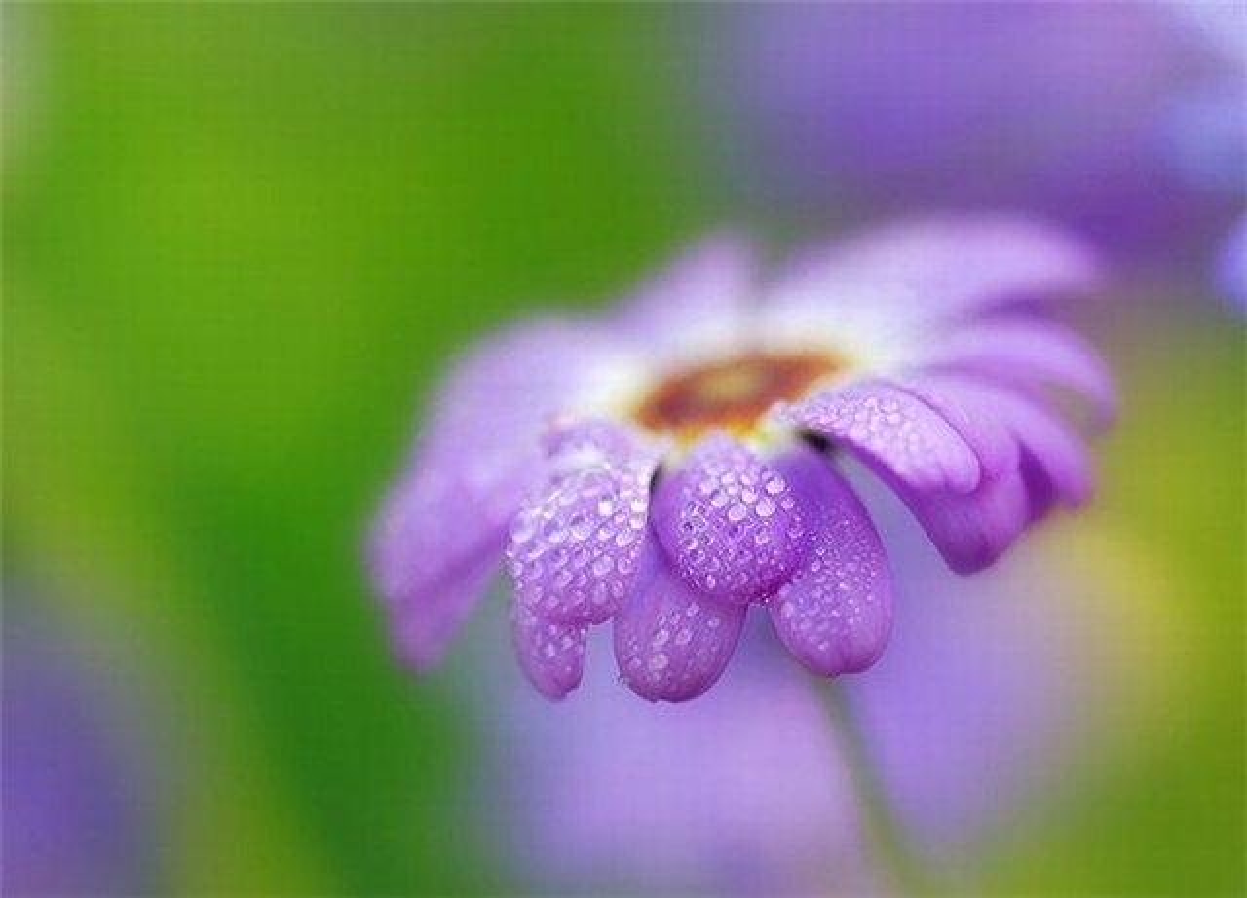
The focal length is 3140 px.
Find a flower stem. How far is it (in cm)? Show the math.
Position in the image: (875, 801)
Edge pixels: (827, 680), (912, 893)
Span in the image = sqrt((912 - 827)^2 + (893 - 680)^2) = 229 px
Actual span ≈ 1.1 cm
Depth = focal length * actual span / span in the image = 3140 * 1.1 / 229 = 15.1 cm
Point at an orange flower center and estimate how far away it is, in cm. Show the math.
Position in the image: (729, 392)
Edge pixels: (636, 417), (838, 363)
Span in the image = sqrt((838 - 636)^2 + (417 - 363)^2) = 209 px
Actual span ≈ 1.0 cm
Depth = focal length * actual span / span in the image = 3140 * 1.0 / 209 = 15.0 cm
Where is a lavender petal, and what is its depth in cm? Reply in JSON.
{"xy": [834, 575], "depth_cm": 13.3}
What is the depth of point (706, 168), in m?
0.195
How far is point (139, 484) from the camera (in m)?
0.184
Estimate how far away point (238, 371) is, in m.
0.192
